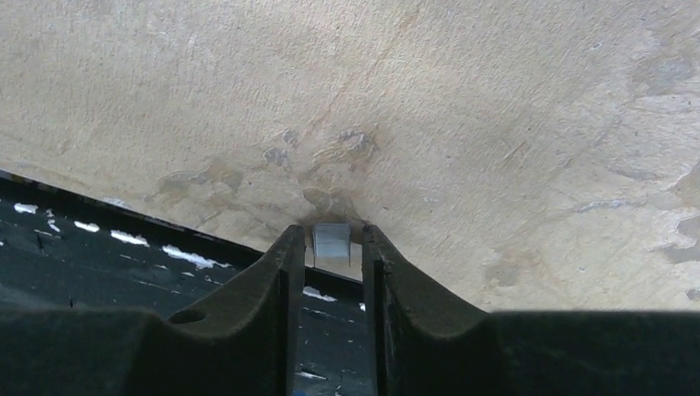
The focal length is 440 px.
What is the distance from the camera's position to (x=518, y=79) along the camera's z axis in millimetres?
123

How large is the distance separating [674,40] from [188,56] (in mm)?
132

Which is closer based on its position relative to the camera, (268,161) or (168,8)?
(168,8)

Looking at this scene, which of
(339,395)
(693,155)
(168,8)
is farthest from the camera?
(339,395)

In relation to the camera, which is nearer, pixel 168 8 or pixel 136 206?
pixel 168 8

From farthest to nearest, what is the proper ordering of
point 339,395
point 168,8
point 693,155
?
1. point 339,395
2. point 693,155
3. point 168,8

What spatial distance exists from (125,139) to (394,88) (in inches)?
3.33

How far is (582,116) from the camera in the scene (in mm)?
129

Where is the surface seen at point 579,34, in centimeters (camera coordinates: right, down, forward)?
(6.1, -4.3, 11.6)

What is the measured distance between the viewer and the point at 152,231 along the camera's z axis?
0.500 feet

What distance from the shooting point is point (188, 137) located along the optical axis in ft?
0.437

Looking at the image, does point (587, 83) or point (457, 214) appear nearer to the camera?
point (587, 83)

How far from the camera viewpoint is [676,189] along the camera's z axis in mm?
142

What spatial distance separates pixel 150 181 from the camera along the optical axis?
14.2 centimetres

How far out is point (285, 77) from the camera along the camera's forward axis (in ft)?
0.403

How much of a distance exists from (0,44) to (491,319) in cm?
14.7

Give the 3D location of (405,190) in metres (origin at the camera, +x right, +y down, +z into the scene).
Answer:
(0.018, -0.002, 0.143)

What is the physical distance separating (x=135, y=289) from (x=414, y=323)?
0.437 ft

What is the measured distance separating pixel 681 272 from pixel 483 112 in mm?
102

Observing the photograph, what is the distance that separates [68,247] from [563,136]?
0.560 ft

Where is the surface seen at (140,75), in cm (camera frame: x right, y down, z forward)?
(-6.0, -3.5, 12.3)

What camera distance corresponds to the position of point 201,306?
0.081m

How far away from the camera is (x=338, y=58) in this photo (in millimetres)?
120
